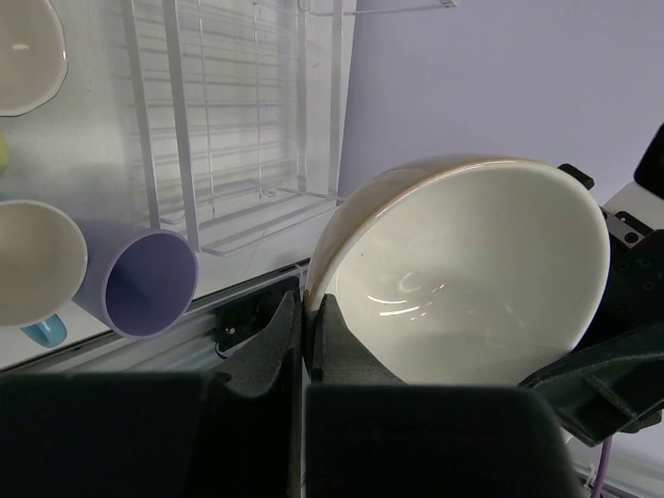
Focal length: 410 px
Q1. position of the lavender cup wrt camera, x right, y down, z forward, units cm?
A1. (-16.8, 2.3, 36.0)

